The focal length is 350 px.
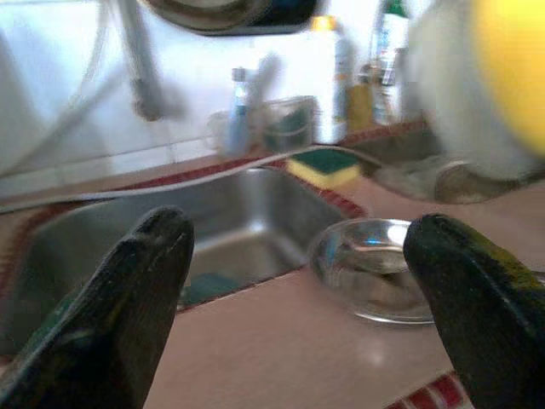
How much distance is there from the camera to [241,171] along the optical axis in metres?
0.61

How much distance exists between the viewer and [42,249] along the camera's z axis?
46.6 cm

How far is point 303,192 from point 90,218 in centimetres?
33.6

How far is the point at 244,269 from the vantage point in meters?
0.57

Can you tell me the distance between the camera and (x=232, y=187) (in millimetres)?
618

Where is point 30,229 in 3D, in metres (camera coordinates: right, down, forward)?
(-0.338, 0.039, 0.467)

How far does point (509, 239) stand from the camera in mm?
350

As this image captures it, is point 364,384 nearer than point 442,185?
Yes

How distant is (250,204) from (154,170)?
0.18m

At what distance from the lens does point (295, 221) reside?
0.58 metres

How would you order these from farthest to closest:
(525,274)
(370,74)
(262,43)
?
(370,74)
(262,43)
(525,274)

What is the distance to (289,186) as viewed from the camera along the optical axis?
570 millimetres

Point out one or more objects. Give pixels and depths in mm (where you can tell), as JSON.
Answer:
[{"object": "steel sink", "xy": [226, 226], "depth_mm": 642}, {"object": "clear glass bowl", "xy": [375, 269]}]

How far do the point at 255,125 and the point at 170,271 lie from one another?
1.804ft

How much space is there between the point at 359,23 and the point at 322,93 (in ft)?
0.67

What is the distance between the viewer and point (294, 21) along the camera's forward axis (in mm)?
615

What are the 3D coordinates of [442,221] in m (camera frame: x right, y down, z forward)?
(0.044, 0.005, 0.090)

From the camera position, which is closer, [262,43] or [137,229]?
[137,229]
